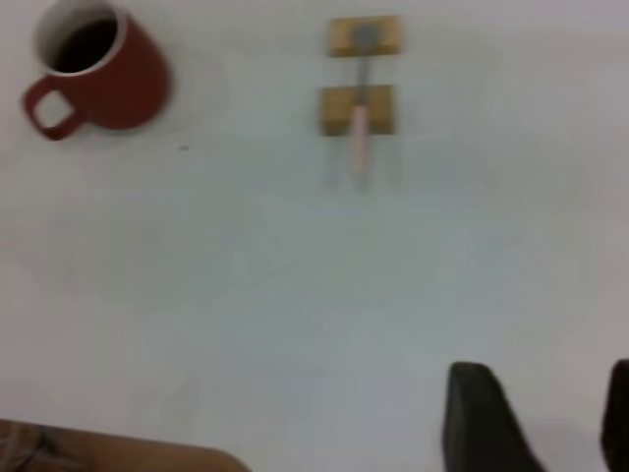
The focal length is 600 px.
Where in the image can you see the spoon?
(360, 118)

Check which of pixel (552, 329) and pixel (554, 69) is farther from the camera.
pixel (554, 69)

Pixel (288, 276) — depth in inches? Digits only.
19.4

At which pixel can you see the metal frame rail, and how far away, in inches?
Not in frame

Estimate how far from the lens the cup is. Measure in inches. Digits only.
18.7

